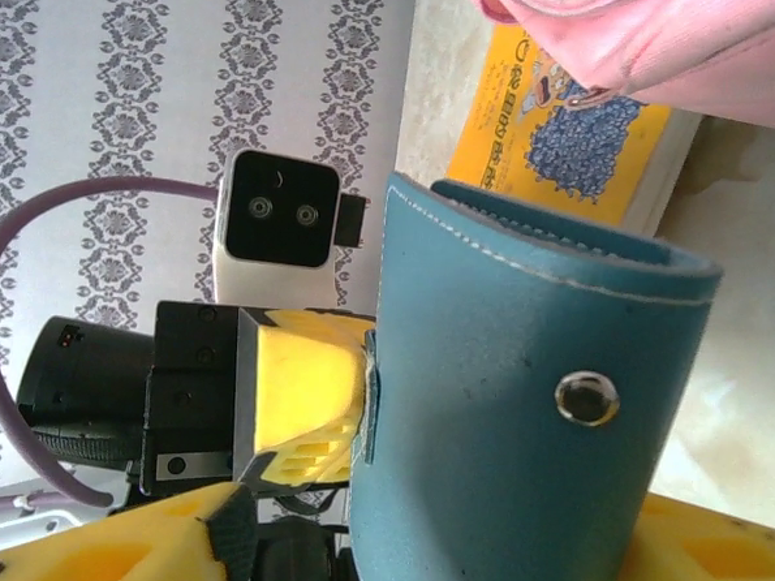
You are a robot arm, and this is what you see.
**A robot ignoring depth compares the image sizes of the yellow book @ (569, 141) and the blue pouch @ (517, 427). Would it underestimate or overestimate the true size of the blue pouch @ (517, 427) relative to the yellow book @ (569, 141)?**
overestimate

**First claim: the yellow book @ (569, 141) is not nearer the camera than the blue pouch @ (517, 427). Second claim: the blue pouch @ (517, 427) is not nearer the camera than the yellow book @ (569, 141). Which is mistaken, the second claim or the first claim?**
the second claim

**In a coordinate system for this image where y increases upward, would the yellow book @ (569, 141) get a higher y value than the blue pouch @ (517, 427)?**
yes

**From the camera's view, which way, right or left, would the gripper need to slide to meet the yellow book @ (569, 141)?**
right

